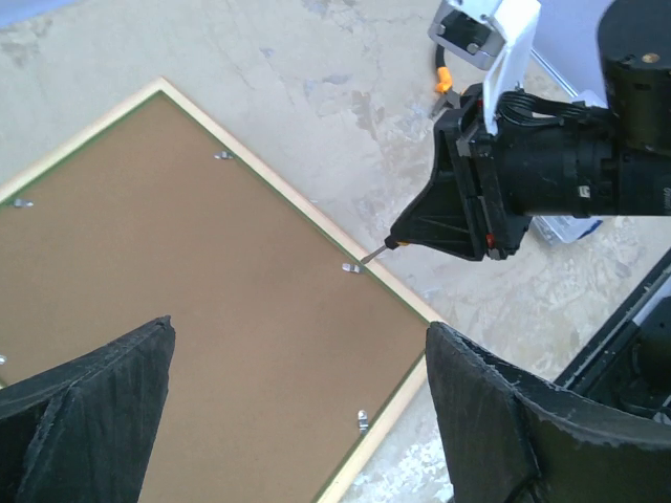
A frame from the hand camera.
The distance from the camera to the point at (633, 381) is 51.3 cm.
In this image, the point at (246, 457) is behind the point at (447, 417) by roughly 27.4 cm.
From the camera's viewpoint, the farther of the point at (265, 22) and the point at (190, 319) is the point at (265, 22).
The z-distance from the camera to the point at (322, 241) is 48.7 cm.
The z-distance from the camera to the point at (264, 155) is 51.9 cm.
